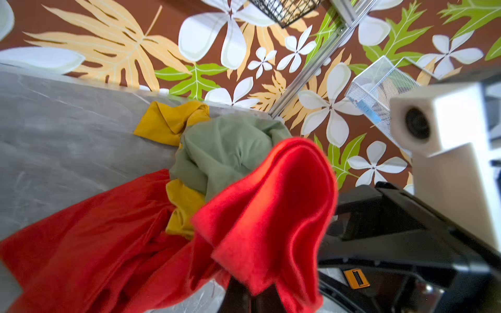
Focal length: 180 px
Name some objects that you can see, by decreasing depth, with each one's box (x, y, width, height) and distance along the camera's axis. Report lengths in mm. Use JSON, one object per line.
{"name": "white mesh basket", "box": [345, 56, 75, 90], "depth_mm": 536}
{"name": "yellow cloth", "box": [133, 101, 77, 45], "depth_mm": 383}
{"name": "green cloth", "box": [170, 114, 121, 88], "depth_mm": 232}

